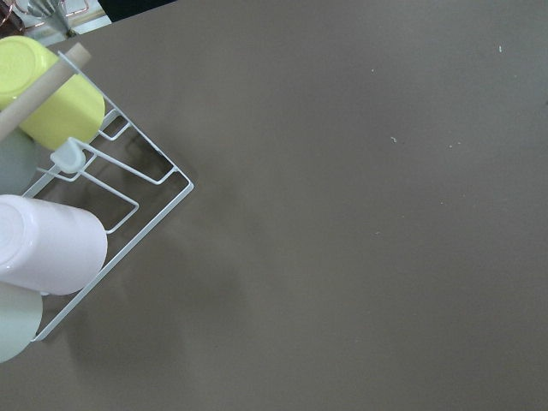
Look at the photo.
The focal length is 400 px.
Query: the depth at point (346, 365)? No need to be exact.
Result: Relative to the camera, point (346, 365) sits at a depth of 0.39 m.
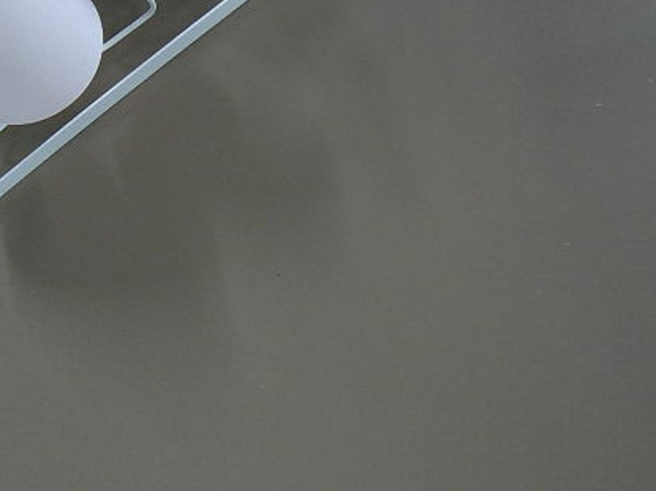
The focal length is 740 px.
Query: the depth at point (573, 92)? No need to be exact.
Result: Relative to the camera, point (573, 92) sits at a depth of 0.40 m.
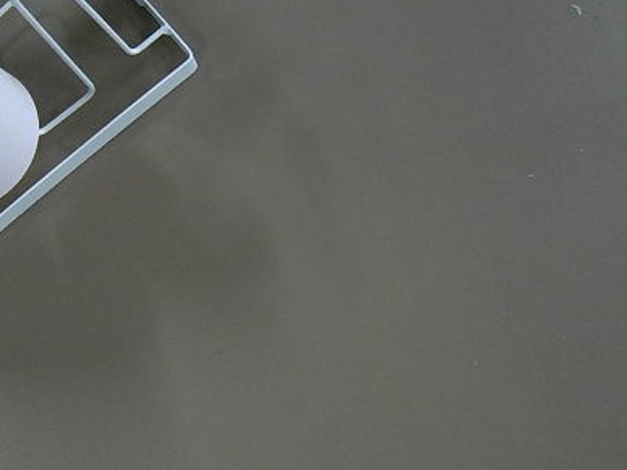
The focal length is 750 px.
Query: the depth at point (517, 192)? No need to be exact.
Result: Relative to the camera, point (517, 192) sits at a depth of 0.42 m.
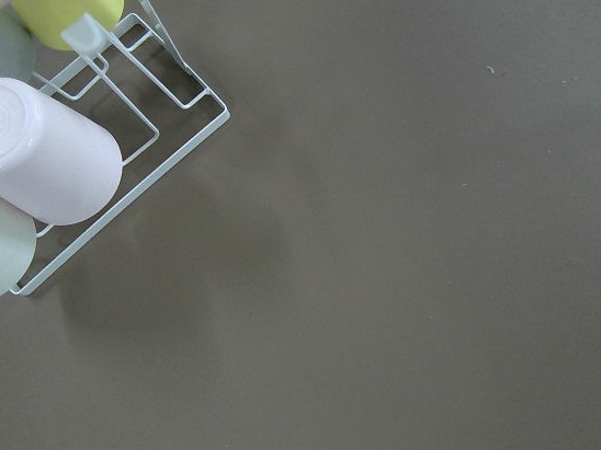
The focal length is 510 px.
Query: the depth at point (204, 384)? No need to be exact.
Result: Relative to the camera, point (204, 384) sits at a depth of 0.39 m.
